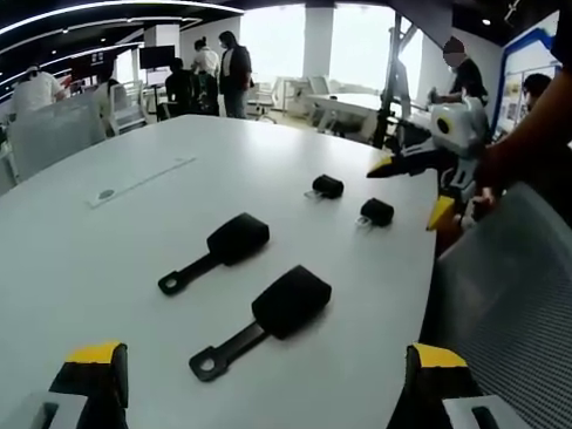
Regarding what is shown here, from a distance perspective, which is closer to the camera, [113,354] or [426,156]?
[113,354]

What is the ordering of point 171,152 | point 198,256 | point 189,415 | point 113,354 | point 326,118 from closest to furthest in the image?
point 113,354 < point 189,415 < point 198,256 < point 171,152 < point 326,118

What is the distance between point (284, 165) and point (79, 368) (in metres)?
0.541

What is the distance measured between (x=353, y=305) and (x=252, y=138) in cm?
60.7

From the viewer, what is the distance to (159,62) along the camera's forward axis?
2.704 m

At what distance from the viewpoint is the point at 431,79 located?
11.000 ft

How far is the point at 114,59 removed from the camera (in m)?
4.202

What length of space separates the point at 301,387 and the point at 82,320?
24.5 centimetres

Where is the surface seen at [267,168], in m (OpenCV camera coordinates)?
(-0.040, -0.103, 0.547)

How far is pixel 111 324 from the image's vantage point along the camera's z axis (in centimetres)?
19.9

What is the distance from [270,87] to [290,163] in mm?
4912

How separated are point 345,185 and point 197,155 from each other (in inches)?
14.72

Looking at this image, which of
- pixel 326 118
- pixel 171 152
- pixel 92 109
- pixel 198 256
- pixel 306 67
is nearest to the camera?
pixel 198 256

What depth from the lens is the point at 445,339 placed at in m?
0.208

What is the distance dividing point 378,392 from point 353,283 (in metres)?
0.137

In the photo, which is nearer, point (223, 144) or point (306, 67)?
point (223, 144)

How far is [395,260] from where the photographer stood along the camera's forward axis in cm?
32.3

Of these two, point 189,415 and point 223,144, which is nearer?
point 189,415

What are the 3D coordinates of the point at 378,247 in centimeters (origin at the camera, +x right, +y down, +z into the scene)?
(13.5, 4.7, 34.4)

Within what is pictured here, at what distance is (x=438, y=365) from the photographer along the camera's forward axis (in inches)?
2.88

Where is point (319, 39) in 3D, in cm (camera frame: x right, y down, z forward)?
(71.0, -334.5, 387.1)

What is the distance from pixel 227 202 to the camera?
0.415 meters

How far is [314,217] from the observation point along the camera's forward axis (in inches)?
15.62
